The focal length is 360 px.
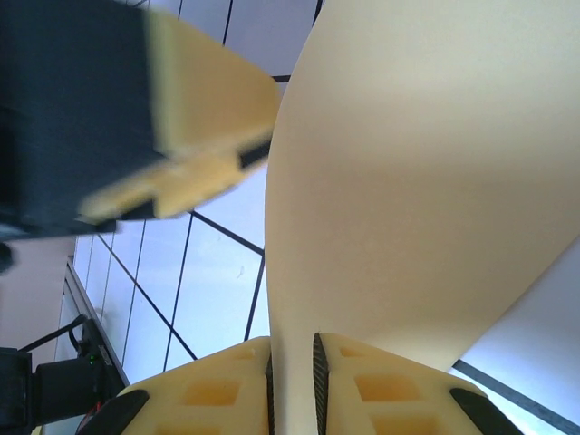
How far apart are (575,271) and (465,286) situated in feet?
0.102

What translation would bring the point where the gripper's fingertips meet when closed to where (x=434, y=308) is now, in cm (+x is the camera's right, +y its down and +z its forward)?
(5.0, -0.3, 3.6)

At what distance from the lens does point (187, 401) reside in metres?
0.069

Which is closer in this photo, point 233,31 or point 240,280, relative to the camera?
point 240,280

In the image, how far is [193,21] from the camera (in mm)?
305

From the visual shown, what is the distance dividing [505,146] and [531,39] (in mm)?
33

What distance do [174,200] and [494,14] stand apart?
13.3 centimetres

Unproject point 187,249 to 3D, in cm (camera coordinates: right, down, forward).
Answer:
(-8.2, 2.3, 28.6)

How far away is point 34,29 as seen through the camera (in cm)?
8.1

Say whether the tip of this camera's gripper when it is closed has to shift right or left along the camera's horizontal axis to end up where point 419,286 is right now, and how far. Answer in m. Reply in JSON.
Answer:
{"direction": "right", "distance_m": 0.046}

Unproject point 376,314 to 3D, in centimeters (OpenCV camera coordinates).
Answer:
(3.5, 3.8, 14.6)

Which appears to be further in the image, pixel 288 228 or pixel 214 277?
pixel 214 277

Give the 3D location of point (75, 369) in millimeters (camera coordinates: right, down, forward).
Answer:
(-238, 165, 394)

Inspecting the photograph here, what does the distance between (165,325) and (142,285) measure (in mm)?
68

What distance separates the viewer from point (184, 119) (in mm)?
82

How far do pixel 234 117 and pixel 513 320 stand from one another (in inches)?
4.08

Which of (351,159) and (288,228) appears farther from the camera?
(288,228)

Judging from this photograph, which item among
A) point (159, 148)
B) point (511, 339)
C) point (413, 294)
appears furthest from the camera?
point (413, 294)

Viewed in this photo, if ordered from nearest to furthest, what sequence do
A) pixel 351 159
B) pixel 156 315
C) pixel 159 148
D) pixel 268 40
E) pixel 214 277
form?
1. pixel 159 148
2. pixel 351 159
3. pixel 268 40
4. pixel 214 277
5. pixel 156 315

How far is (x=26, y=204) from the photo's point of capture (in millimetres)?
84

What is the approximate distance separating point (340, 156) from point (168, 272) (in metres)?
0.207

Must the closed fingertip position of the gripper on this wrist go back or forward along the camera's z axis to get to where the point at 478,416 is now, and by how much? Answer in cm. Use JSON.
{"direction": "back", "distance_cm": 3.8}

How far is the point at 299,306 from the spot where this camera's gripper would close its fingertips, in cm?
8.7

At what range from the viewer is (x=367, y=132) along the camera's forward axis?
157 mm

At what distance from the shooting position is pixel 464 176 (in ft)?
0.406

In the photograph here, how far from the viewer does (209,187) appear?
14.5 centimetres

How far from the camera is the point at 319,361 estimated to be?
80 millimetres
